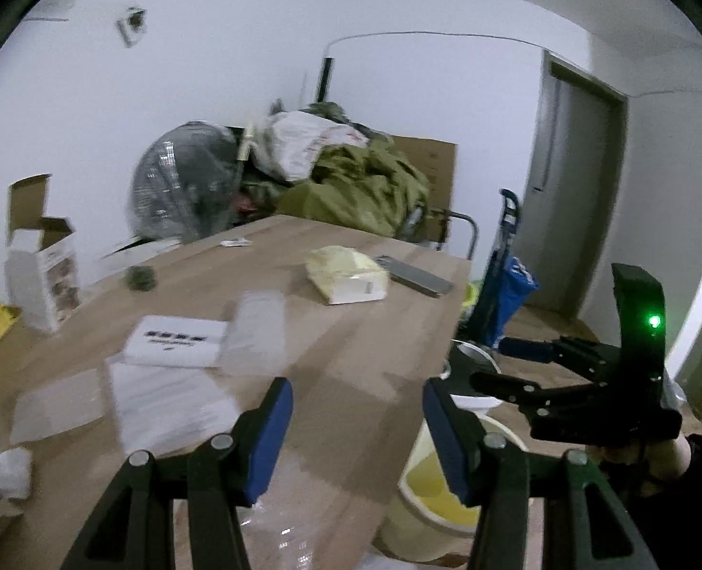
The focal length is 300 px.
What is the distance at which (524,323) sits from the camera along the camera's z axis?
79.83 inches

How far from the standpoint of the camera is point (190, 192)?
0.722 metres

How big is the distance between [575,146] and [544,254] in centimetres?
102.4

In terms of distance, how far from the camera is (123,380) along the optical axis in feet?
0.755

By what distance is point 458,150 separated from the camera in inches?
70.88

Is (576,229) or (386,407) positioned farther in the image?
(576,229)

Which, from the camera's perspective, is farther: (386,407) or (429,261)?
(429,261)

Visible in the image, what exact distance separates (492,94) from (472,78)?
179 mm

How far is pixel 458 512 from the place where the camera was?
0.385 m

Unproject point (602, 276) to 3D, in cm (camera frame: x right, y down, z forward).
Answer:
(211.7, -12.8, 182.1)

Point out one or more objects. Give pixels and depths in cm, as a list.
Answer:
- wooden table (359, 364): 32.2 cm
- white card (176, 341): 27.2 cm

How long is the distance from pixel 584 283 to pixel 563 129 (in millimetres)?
1355

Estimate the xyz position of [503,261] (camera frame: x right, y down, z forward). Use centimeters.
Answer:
(70.3, -11.8, 123.1)

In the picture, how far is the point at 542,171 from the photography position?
1.898 m

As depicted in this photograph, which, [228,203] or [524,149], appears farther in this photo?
[524,149]

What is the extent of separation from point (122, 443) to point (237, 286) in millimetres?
317

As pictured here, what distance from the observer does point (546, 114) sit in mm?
1675

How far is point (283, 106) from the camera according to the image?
1389mm
